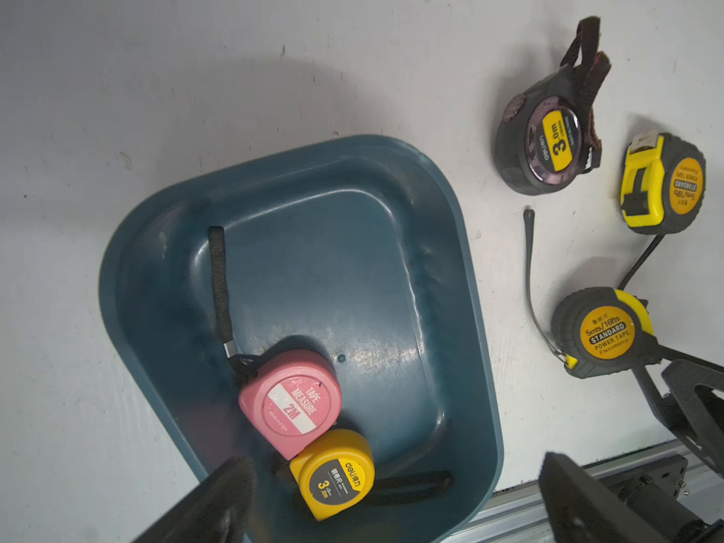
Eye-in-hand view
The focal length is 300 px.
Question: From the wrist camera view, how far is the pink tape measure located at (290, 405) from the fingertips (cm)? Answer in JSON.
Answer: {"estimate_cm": 13}

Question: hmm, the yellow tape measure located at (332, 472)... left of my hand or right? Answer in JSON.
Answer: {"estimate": "left"}

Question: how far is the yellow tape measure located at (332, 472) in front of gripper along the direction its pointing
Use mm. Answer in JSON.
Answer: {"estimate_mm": 81}

